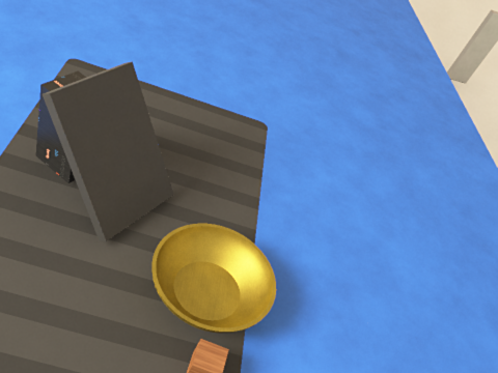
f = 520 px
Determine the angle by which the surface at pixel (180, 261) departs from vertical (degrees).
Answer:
~52 deg
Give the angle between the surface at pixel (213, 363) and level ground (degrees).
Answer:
~0 deg
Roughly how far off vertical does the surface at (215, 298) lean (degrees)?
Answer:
~90 deg
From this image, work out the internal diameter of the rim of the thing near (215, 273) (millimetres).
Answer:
~127mm
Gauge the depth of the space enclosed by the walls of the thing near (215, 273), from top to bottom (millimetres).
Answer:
~32mm
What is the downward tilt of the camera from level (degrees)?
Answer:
~41 deg
